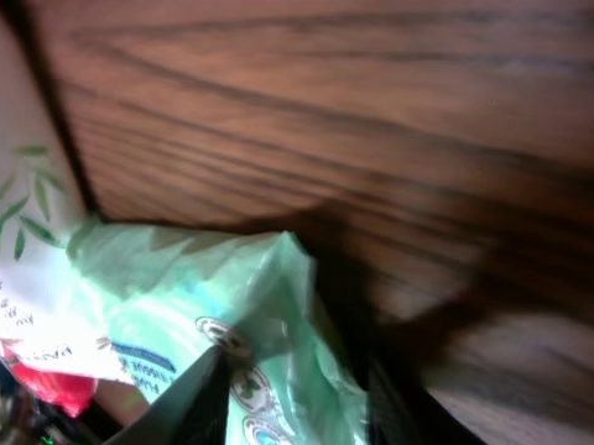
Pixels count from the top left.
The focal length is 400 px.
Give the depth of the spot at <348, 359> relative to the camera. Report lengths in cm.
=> 9.4 cm
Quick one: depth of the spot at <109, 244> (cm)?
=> 12.9 cm
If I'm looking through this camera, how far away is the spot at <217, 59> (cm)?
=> 7.7 cm
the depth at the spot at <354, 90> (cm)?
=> 6.4 cm
